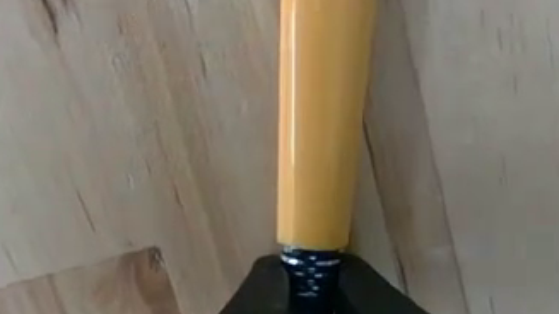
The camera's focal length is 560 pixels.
1. Under 20 centimeters from the camera, the spot at pixel (x=168, y=171)? (yes/no)
yes
2. I'd like the distance from the camera to the spot at pixel (x=510, y=222). (Unit: centimetres) Round it.
11 centimeters
3. How far does the camera sit from the spot at pixel (x=0, y=84) (centimetres)? Round it.
10 centimeters
4. Tell me how far it is between the spot at pixel (x=311, y=63) and the spot at pixel (x=472, y=205). (Unit: centimetres) Round it.
4 centimeters
5. Find the distance between the spot at pixel (x=496, y=195) and the camera. (Unit: centimetres) Round it.
11 centimeters
6. If I drew a straight line from the spot at pixel (x=0, y=84) to the spot at pixel (x=496, y=195), how long would it be (centimetres)? Round it.
9 centimeters
7. the camera and the spot at pixel (x=472, y=205) more than 8 centimeters apart? (yes/no)
yes
8. Give the depth of the spot at pixel (x=194, y=93) relative to the camera. (Unit: centimetres) Round it.
10 centimeters
